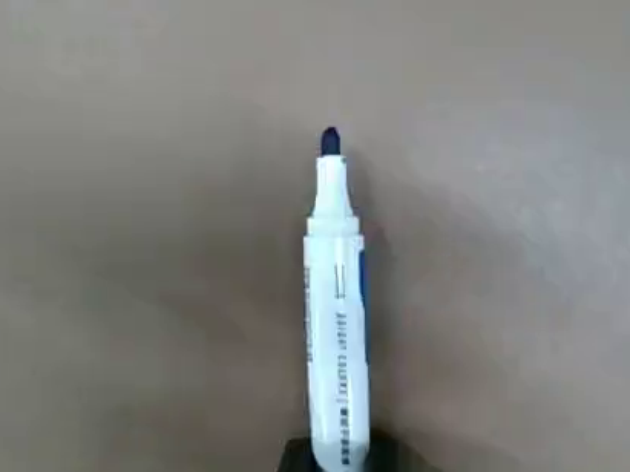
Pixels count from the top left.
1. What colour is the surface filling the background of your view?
Greyish brown
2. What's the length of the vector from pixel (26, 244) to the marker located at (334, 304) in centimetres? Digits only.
8.9
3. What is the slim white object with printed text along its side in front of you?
A marker pen
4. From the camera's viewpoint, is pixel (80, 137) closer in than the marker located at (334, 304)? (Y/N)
N
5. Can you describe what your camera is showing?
An uncapped white marker with a dark tip points up the view over a plain brownish surface, with something black at its lower end.
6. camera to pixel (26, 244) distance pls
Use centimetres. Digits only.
16.7
